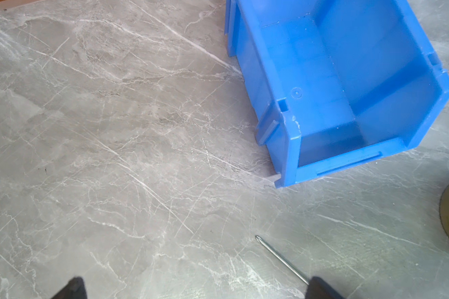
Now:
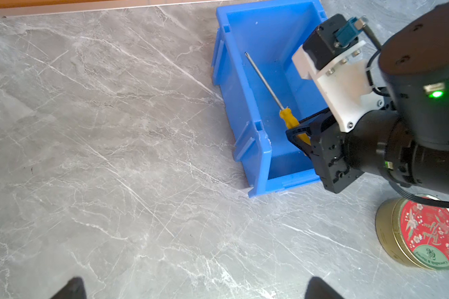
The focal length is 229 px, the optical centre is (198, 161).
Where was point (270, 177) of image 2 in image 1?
[301, 164]
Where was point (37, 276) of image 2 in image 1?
[61, 276]
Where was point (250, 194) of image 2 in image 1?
[277, 184]
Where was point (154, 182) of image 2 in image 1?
[168, 175]
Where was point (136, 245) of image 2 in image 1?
[154, 243]
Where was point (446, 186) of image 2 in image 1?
moved
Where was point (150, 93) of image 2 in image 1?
[158, 75]
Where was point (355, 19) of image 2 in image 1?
moved
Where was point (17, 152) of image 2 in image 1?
[30, 153]
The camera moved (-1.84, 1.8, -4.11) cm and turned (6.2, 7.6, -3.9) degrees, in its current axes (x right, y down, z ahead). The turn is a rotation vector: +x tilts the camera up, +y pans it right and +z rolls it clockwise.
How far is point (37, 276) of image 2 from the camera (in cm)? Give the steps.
In image 1: (61, 276)
Lens distortion: small, but non-square pixels can throw off triangulation
Estimated depth ≈ 30.4 cm
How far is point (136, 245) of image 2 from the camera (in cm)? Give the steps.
In image 1: (154, 243)
Lens distortion: small, but non-square pixels can throw off triangulation
Estimated depth ≈ 32.6 cm
